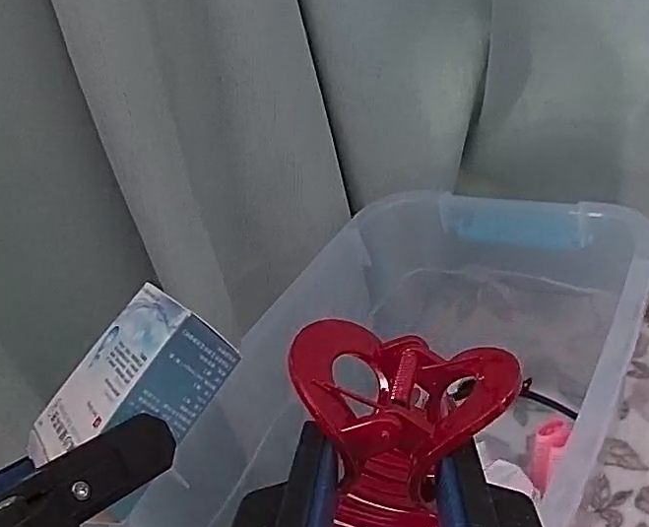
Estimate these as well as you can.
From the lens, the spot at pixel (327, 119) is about 44 centimeters away.
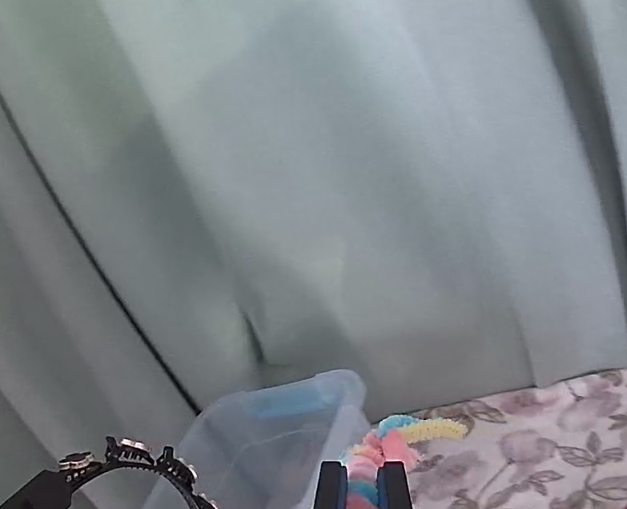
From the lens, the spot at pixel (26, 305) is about 43 centimeters away.
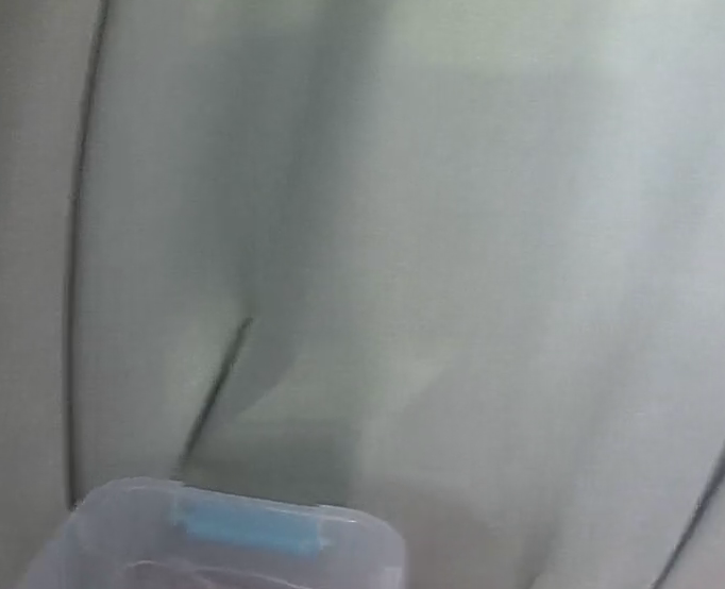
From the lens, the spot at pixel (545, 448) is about 45 centimeters away.
